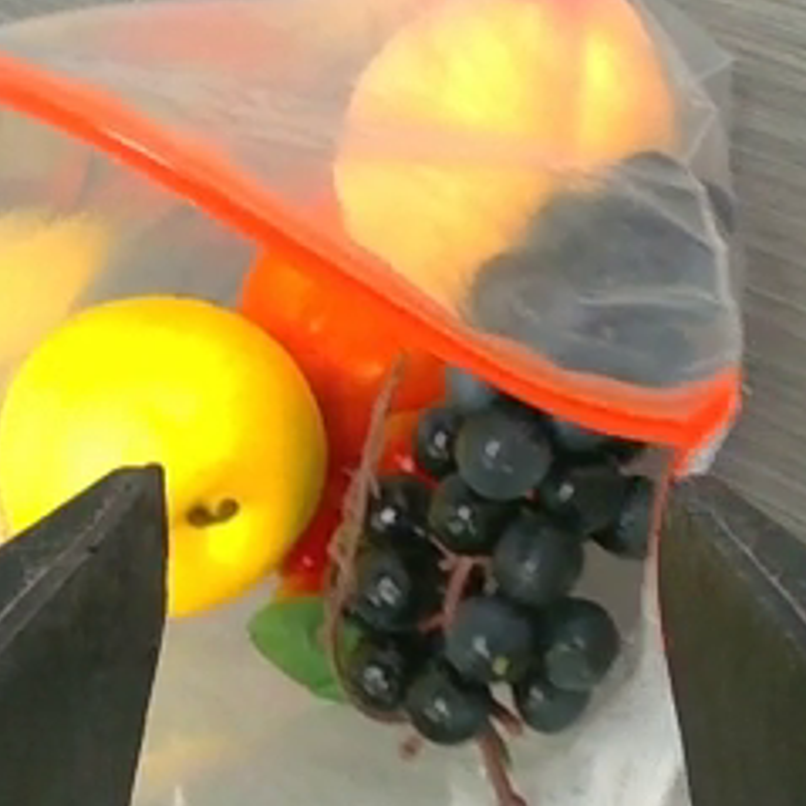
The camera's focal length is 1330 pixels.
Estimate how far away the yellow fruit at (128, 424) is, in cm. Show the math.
Actual size ≈ 7.8 cm
Edge pixels: (22, 369), (309, 519)
Size in the image = √((309 − 22)² + (519 − 369)²) = 324 px
Depth = focal length × actual size ÷ size in the image = 1330 × 7.8 ÷ 324 = 32.0 cm
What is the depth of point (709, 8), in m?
0.413
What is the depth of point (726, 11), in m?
0.411
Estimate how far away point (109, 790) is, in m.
0.124
